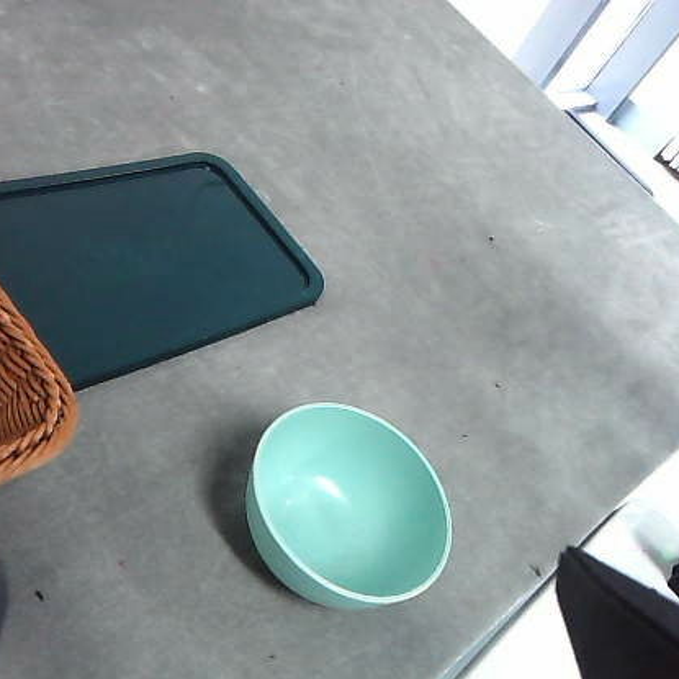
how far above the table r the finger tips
10.1 inches
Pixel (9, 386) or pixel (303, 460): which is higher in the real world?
Pixel (9, 386)
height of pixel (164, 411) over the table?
0.0 inches
